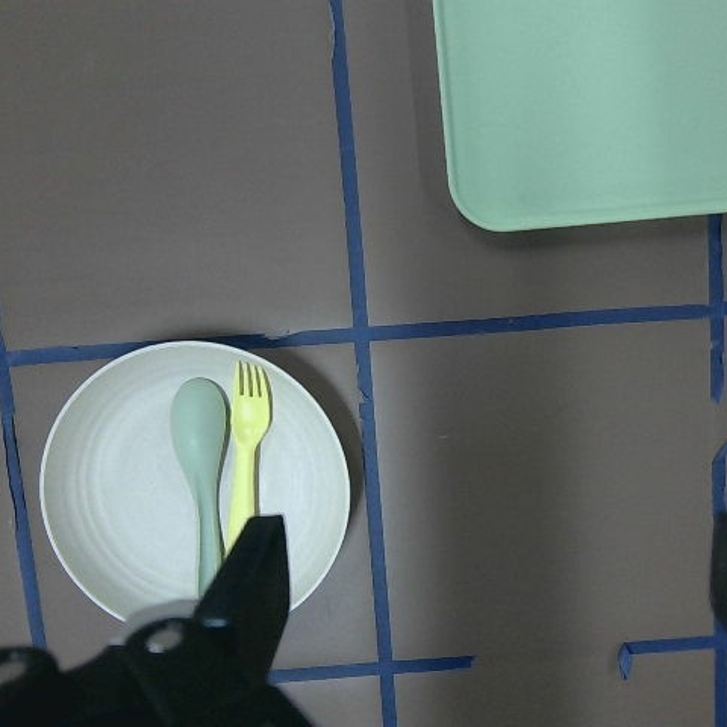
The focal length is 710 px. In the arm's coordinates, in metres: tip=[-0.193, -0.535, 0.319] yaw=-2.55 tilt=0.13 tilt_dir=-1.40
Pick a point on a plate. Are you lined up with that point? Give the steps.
Plate: pixel (117, 500)
Going straight down, the gripper lands at: (451, 374)
Error right in the image ≈ -0.229 m
Error up in the image ≈ -0.084 m
Image right, in the arm's axes = (cos(yaw), sin(yaw)) = (cos(-2.55), sin(-2.55)) = (-0.830, -0.558)
Image up, in the arm's axes = (-sin(yaw), cos(yaw)) = (0.558, -0.830)
Move = error right × image right + error up × image up = -0.229 × (-0.830, -0.558) + (-0.084) × (0.558, -0.830) = (0.143, 0.198) m
New position = tip + move = (-0.193, -0.535) + (0.143, 0.198) = (-0.050, -0.337) m
Distance to move = √(0.143² + 0.198²) = 0.244 m
Lined up (within 0.02 m)? 0.244 ≥ 0.02, so no
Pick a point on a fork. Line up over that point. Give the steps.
Fork: pixel (250, 408)
Going straight down, the gripper lands at: (451, 374)
Error right in the image ≈ -0.133 m
Error up in the image ≈ -0.020 m
Image right, in the arm's axes = (cos(yaw), sin(yaw)) = (cos(-2.55), sin(-2.55)) = (-0.830, -0.558)
Image up, in the arm's axes = (-sin(yaw), cos(yaw)) = (0.558, -0.830)
Move = error right × image right + error up × image up = -0.133 × (-0.830, -0.558) + (-0.020) × (0.558, -0.830) = (0.099, 0.091) m
New position = tip + move = (-0.193, -0.535) + (0.099, 0.091) = (-0.094, -0.444) m
Distance to move = √(0.099² + 0.091²) = 0.134 m
Lined up before the move (within 0.02 m)? 0.134 ≥ 0.02, so no
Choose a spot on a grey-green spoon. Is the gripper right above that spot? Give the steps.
Grey-green spoon: pixel (200, 415)
Going straight down, the gripper lands at: (451, 374)
Error right in the image ≈ -0.168 m
Error up in the image ≈ -0.026 m
Image right, in the arm's axes = (cos(yaw), sin(yaw)) = (cos(-2.55), sin(-2.55)) = (-0.830, -0.558)
Image up, in the arm's axes = (-sin(yaw), cos(yaw)) = (0.558, -0.830)
Move = error right × image right + error up × image up = -0.168 × (-0.830, -0.558) + (-0.026) × (0.558, -0.830) = (0.125, 0.115) m
New position = tip + move = (-0.193, -0.535) + (0.125, 0.115) = (-0.068, -0.420) m
Distance to move = √(0.125² + 0.115²) = 0.170 m
Lined up (within 0.02 m)? 0.170 ≥ 0.02, so no
